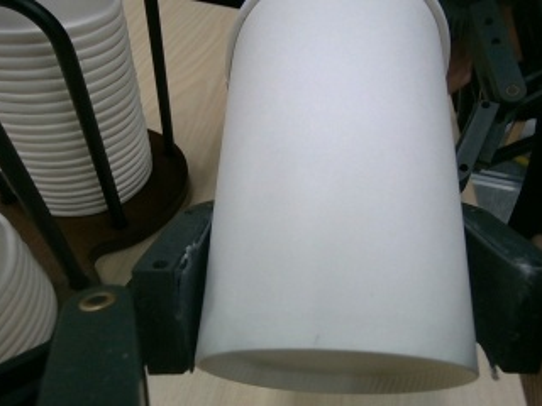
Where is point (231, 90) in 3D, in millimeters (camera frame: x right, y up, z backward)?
(-9, 27, -89)

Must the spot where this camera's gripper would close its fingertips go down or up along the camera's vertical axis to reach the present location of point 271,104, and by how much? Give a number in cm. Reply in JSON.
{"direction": "up", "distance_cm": 2.7}

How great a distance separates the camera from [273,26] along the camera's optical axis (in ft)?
0.265

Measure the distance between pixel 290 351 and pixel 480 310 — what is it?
4.4 cm

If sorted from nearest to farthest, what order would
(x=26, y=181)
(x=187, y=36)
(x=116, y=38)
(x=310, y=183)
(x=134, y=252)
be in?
(x=310, y=183), (x=26, y=181), (x=116, y=38), (x=134, y=252), (x=187, y=36)

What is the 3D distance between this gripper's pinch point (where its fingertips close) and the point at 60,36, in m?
0.110

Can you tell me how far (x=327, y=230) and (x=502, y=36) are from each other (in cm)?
13.7

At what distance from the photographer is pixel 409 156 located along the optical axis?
0.067 m

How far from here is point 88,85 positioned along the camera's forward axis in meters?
0.164

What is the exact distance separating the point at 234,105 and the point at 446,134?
4.7cm

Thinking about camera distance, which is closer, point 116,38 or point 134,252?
point 116,38

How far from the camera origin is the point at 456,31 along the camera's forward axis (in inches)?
6.27

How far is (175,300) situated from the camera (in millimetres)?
68

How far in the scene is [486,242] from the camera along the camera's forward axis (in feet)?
0.234

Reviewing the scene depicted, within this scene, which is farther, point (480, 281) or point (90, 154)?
point (90, 154)

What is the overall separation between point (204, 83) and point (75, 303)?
30.5cm

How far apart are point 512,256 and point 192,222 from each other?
0.066 metres

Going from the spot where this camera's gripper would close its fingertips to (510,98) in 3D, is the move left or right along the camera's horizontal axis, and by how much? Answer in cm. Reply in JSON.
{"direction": "right", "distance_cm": 7.5}

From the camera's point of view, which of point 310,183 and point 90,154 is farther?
point 90,154

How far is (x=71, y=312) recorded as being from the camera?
61mm

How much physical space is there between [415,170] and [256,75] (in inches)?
1.54

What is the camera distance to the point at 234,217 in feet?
0.235

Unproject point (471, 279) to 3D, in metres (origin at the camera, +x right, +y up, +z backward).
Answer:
(0.044, -0.017, -0.077)

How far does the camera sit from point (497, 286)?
68 mm

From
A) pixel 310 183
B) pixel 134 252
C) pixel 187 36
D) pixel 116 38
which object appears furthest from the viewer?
pixel 187 36

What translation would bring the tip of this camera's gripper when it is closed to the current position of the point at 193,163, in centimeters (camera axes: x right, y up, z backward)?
(-7.1, 3.6, -15.1)

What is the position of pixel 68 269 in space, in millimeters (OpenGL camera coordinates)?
(-90, -30, -169)
